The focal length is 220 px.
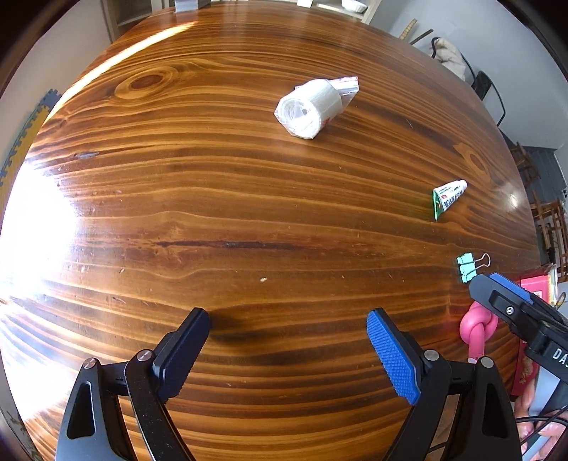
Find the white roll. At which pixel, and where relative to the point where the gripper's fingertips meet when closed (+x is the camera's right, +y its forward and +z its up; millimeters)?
(312, 106), offset (16, -10, 129)

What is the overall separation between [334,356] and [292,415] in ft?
0.162

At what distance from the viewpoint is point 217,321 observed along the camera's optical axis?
0.384 feet

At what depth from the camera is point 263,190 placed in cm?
13.9

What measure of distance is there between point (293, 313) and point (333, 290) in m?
0.029

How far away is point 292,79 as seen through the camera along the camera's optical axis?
0.563 ft

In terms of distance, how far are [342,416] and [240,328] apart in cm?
9.7

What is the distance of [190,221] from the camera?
0.413 ft

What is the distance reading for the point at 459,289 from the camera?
6.20 inches

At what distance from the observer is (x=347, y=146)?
0.531ft

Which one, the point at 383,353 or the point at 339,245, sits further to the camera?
the point at 339,245

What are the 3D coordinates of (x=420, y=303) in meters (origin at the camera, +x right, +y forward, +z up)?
(0.103, 0.145, -0.042)

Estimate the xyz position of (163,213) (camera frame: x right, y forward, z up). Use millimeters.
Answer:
(-80, 123, 23)

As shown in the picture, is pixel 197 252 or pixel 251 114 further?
pixel 251 114

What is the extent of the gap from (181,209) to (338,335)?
5.06 inches

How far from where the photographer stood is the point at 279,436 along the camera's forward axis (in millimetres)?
106

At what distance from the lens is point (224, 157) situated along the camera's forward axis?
0.456ft

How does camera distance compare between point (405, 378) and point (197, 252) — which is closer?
point (405, 378)
